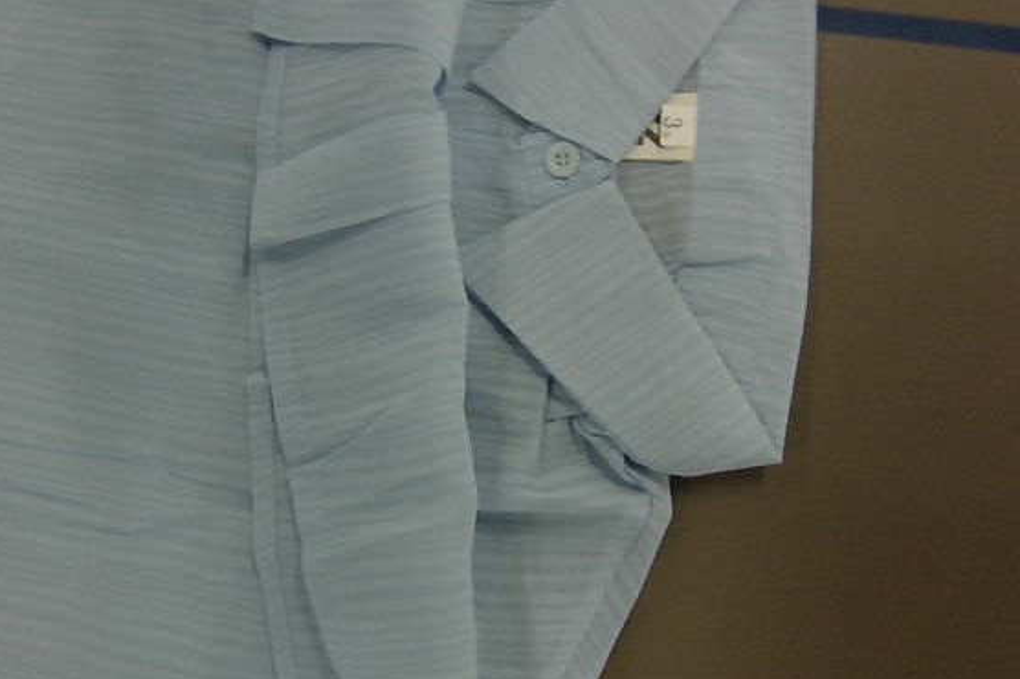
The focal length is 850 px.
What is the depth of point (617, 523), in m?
0.273
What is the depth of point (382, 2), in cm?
30.2
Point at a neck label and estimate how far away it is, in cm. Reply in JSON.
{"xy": [665, 127], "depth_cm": 29.6}
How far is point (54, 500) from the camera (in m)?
0.281
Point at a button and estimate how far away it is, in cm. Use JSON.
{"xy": [560, 160], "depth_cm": 29.4}
